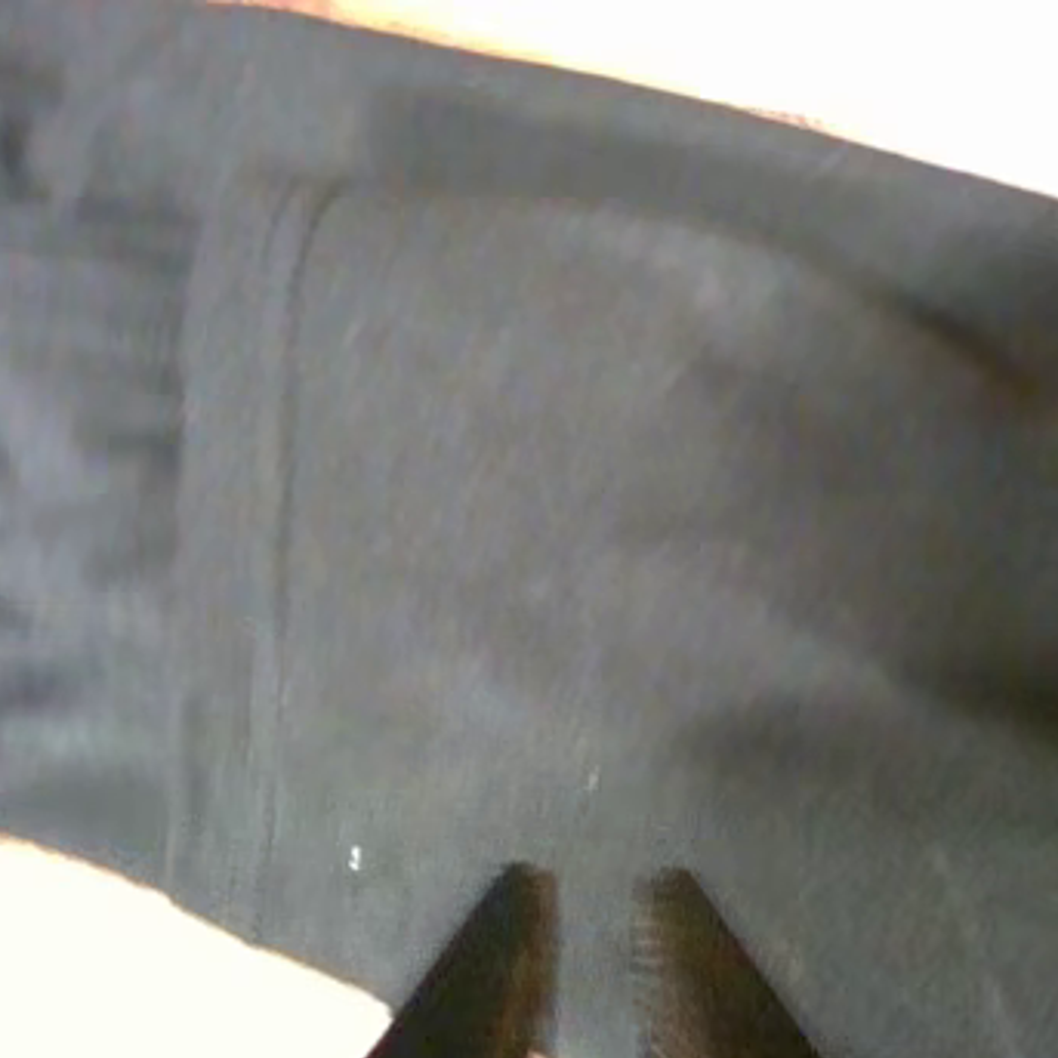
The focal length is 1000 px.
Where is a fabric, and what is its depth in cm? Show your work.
Position in the image: (612, 488)
Edges: (562, 920), (730, 114)
Apparent size = √((730 − 562)² + (920 − 114)²) = 823 px
Actual size ≈ 13.6 cm
Depth = focal length × actual size / apparent size = 1000 × 13.6 / 823 = 16.5 cm
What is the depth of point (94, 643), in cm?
20.8
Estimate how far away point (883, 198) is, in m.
0.153
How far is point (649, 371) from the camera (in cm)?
15.8
